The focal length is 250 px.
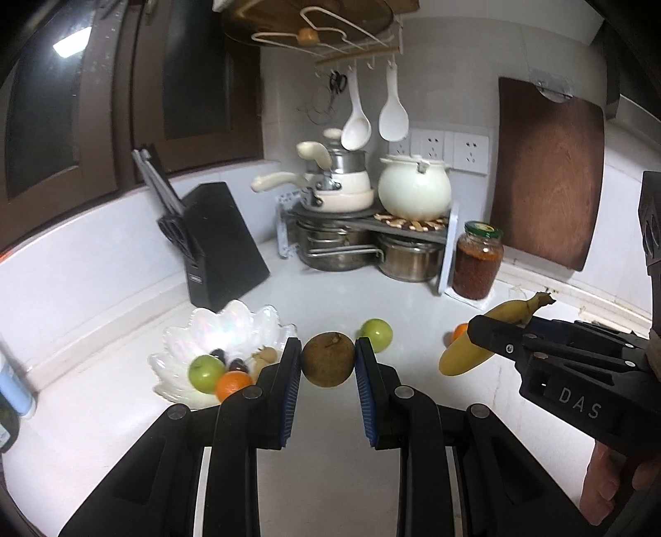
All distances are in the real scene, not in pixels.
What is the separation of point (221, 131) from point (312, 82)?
0.266m

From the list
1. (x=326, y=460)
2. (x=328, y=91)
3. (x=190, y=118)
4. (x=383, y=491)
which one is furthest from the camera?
(x=328, y=91)

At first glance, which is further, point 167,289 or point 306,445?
point 167,289

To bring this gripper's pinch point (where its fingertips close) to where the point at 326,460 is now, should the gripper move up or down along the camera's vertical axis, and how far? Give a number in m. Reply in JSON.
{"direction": "down", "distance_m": 0.153}

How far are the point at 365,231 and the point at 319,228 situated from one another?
0.101 metres

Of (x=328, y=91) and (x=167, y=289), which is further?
(x=328, y=91)

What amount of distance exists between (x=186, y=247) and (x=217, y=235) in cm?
5.9

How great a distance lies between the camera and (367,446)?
0.755 ft

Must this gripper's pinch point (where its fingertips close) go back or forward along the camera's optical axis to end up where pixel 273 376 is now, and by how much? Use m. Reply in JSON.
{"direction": "back", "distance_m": 0.040}

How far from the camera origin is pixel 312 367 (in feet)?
0.355

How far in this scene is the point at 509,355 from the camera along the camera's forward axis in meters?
0.105

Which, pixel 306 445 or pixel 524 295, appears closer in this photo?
pixel 306 445

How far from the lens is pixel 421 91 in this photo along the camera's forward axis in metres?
0.451

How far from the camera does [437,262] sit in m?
0.519

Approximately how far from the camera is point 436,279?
0.541 m

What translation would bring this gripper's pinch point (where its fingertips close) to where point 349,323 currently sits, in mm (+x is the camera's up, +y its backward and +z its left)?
(-37, -291, -38)

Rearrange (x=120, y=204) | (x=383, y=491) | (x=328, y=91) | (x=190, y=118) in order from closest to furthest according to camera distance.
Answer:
(x=383, y=491), (x=120, y=204), (x=190, y=118), (x=328, y=91)

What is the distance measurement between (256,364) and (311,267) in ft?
1.072

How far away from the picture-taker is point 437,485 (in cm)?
4.0

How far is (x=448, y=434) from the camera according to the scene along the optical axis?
61 millimetres

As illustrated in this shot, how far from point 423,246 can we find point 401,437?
46.0 centimetres

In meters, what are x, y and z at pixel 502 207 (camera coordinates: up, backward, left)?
(0.161, -0.444, -0.383)

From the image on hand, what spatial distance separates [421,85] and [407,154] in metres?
0.191

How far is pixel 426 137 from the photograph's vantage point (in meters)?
0.502

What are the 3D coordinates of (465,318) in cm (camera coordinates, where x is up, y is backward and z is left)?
(-7.0, -41.4, -25.3)

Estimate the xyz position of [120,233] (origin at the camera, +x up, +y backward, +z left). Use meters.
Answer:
(0.086, -0.344, 0.378)

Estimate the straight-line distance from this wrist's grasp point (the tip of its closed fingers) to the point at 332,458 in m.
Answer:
0.177
